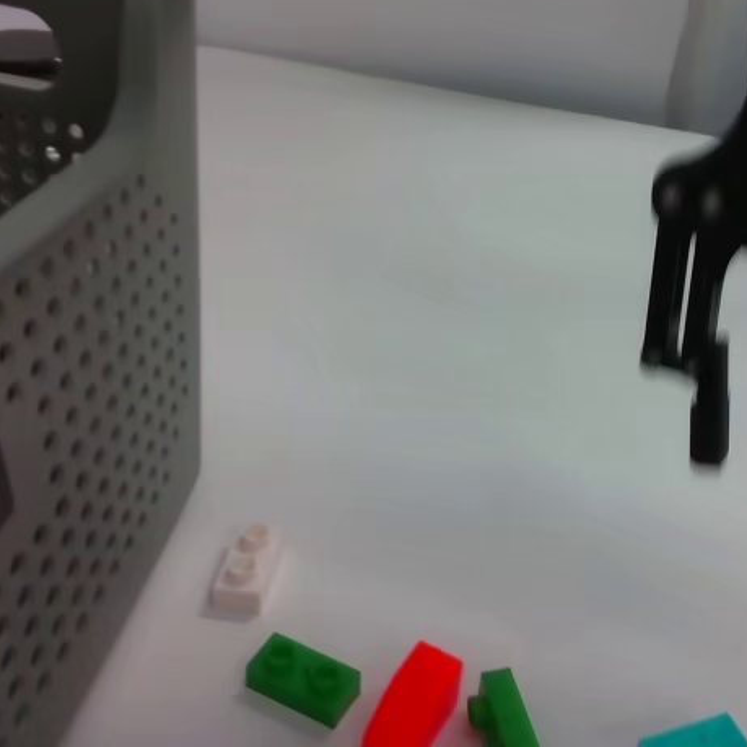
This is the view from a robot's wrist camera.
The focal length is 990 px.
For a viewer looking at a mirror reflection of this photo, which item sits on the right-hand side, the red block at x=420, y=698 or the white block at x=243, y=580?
the white block
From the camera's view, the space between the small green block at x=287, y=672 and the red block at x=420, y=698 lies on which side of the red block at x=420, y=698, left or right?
left
